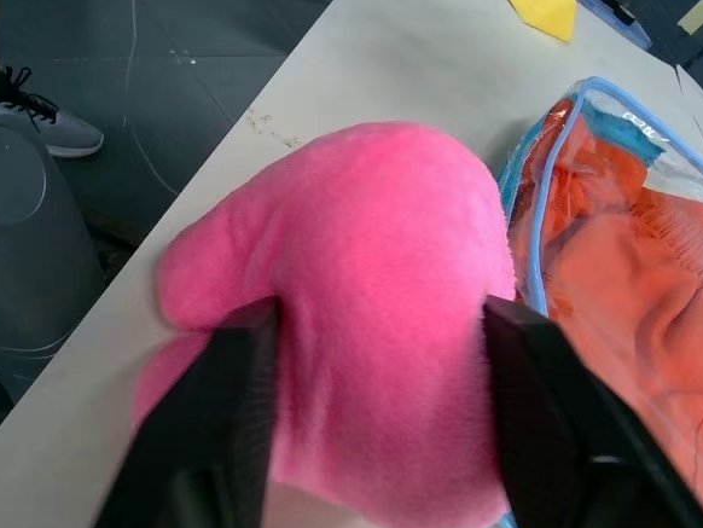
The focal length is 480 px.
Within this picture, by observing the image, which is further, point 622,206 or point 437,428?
point 622,206

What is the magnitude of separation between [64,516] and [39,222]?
0.233m

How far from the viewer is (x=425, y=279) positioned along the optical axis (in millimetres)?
89

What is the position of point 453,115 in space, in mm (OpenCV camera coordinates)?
(59, -86, 279)

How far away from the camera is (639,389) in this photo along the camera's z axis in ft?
0.646

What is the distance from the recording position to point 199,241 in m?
0.124

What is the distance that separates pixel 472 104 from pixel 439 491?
262 mm

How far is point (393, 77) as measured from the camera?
274 millimetres

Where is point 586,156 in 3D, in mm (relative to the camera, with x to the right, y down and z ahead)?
(129, -59, 263)

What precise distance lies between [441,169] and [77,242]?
310mm

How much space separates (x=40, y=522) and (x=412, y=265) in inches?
3.65

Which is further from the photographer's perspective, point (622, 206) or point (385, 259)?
point (622, 206)

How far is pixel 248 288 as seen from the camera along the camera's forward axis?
0.111m

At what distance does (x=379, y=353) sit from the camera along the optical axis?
0.085 meters

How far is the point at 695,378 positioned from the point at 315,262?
20.5 cm

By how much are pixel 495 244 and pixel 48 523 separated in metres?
0.111

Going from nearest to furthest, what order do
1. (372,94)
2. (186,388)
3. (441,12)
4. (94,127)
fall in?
(186,388)
(372,94)
(441,12)
(94,127)

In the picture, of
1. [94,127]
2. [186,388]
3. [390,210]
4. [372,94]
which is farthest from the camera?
[94,127]

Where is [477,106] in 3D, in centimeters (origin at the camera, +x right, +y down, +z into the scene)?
(7.8, -9.8, 29.9)

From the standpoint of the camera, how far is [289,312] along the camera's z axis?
95 mm

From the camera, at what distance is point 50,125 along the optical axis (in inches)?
34.38

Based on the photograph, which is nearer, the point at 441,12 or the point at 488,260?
the point at 488,260

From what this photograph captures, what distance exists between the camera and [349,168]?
102 mm
